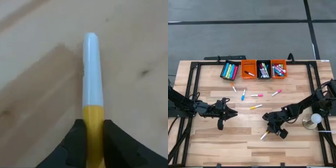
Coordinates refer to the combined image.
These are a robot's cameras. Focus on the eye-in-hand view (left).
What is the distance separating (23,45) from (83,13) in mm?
51

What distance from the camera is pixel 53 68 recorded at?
12.7 cm

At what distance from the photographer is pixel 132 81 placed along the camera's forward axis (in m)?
0.13

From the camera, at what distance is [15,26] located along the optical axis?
5.36 inches

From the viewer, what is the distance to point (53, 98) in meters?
0.12

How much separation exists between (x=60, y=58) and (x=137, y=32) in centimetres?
6.0

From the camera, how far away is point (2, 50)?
0.13m

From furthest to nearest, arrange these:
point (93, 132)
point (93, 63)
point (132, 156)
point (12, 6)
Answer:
point (12, 6)
point (93, 63)
point (93, 132)
point (132, 156)

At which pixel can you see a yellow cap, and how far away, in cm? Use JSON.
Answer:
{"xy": [90, 74], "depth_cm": 11.6}

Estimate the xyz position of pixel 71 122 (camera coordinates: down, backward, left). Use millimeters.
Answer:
(23, -114, 8)

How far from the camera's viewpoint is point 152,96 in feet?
0.42

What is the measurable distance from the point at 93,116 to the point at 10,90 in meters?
0.05

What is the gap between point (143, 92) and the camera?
0.418 ft

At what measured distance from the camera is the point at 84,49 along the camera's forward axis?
128 mm

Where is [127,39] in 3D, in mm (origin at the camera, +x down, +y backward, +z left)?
(-31, -143, -31)

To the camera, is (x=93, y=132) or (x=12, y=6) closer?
(x=93, y=132)

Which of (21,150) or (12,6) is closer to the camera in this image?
(21,150)

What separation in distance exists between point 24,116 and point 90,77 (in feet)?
0.15
